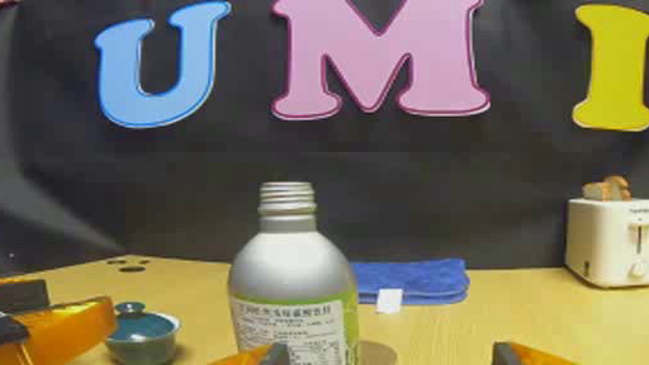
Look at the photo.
Q1. Which is closest to the camera between the spot at (x=276, y=72) and the spot at (x=550, y=364)?
Options: the spot at (x=550, y=364) | the spot at (x=276, y=72)
A1. the spot at (x=550, y=364)

Q2. Depth of the spot at (x=214, y=259) from the viewer?
Options: 77.5 cm | 152.2 cm
A2. 77.5 cm

Q3. From this vantage point, how far off is the spot at (x=590, y=112)?
Options: 30.9 cm | 56.0 cm
A3. 56.0 cm

Q4. If I drew a straight line from the spot at (x=276, y=72) to the spot at (x=214, y=259), how long would it be?
Options: 44.2 cm | 174.5 cm | 22.3 cm | 87.8 cm
A4. 44.2 cm

